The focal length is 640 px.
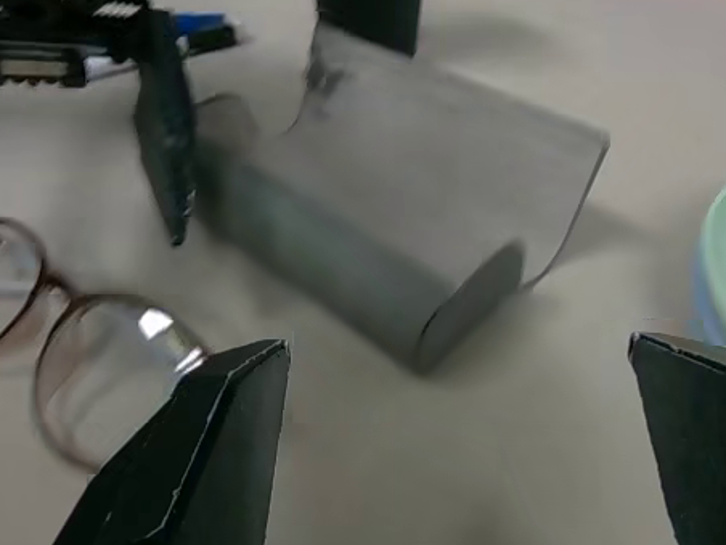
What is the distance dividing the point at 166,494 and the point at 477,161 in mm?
205

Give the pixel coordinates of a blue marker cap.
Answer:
(204, 24)

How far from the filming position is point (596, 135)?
21.6cm

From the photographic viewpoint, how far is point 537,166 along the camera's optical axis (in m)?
0.23

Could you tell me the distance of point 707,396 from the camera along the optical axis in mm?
78

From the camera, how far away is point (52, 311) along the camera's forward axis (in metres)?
0.21

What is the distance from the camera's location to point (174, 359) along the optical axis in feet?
0.65

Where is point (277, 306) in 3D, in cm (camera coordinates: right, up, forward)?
(-2.9, -1.2, 21.6)

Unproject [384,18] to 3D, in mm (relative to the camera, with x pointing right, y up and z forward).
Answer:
(12, 139, 352)

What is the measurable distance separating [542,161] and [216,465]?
7.48 inches

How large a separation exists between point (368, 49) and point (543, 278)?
122mm

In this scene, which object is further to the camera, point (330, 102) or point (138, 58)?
point (330, 102)

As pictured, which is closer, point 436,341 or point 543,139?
point 436,341

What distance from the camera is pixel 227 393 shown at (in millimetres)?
76

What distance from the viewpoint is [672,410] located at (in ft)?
0.29

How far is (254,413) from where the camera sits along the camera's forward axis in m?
0.09

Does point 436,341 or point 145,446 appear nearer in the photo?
point 145,446

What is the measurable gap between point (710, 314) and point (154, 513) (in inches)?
7.01
